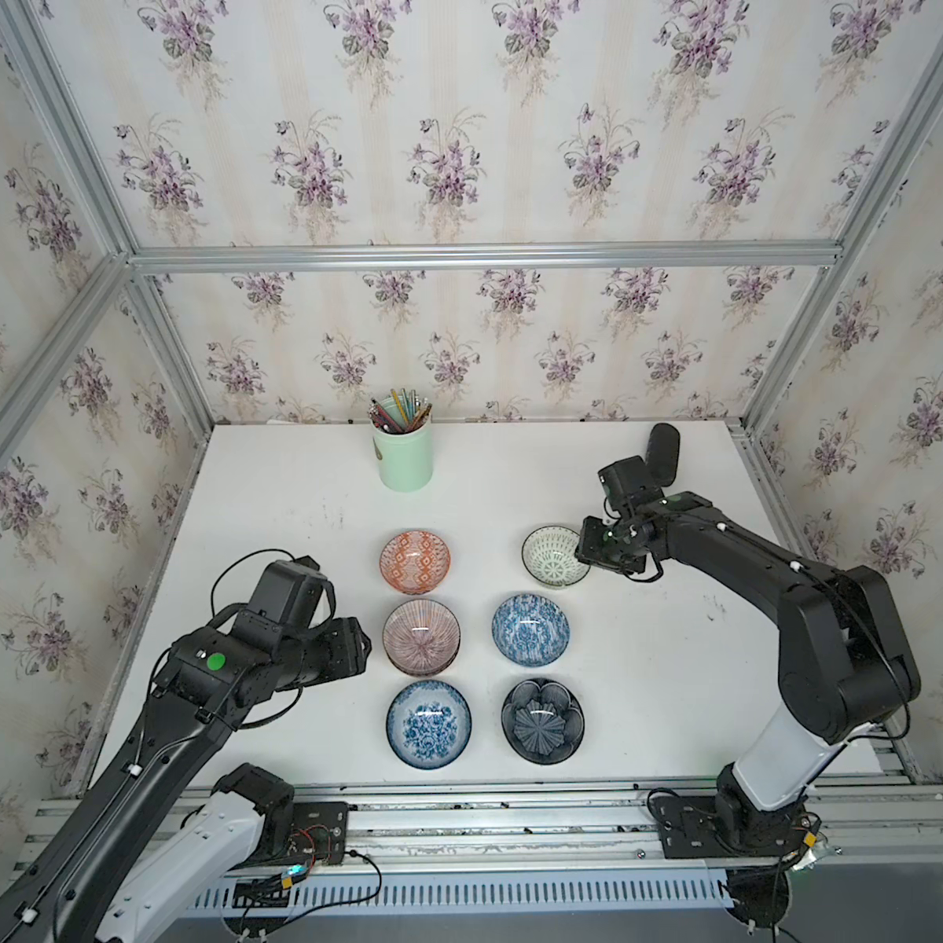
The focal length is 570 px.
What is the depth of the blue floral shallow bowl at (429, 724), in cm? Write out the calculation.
Edge pixels: (384, 724), (474, 724)
Actual size ≈ 12.6 cm
Size in the image = 474 - 384 = 90 px
Depth = focal length * actual size / size in the image = 570 * 12.6 / 90 = 79.8 cm
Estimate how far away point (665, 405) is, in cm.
125.7
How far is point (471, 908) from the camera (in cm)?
70.4
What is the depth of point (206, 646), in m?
0.500
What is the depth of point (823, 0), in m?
0.741
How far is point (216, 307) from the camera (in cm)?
106.6
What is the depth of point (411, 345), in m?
1.138
